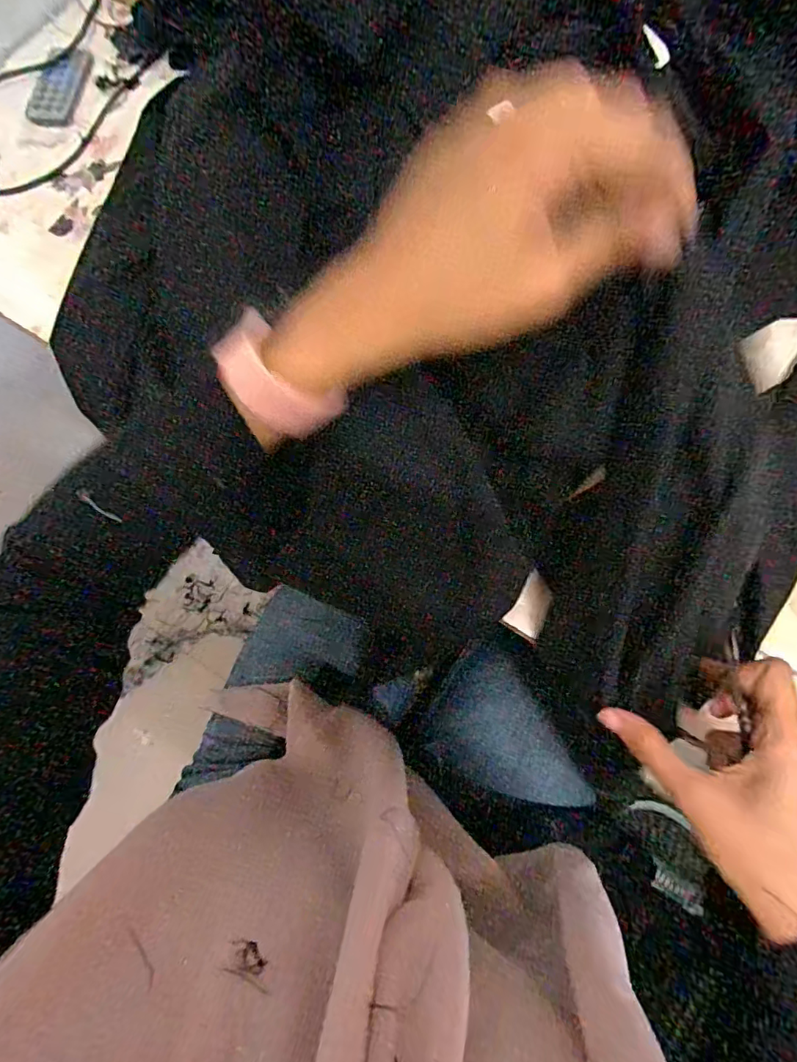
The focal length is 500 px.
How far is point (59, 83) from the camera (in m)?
0.439
